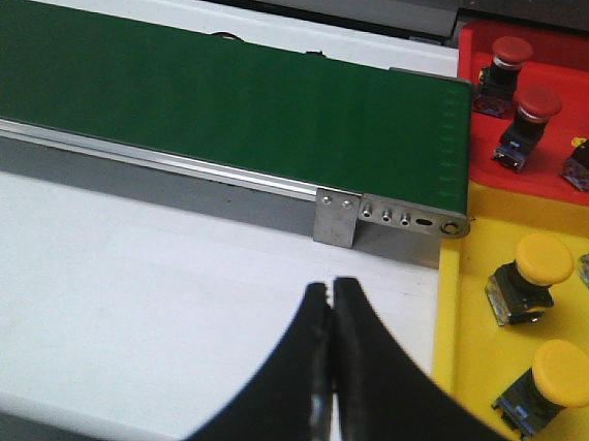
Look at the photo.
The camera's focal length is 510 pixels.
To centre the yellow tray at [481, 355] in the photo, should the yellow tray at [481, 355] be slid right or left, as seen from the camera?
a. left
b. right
a
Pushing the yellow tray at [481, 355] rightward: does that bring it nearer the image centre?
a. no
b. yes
a
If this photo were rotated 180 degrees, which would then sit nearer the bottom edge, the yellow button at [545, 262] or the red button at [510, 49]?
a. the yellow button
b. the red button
b
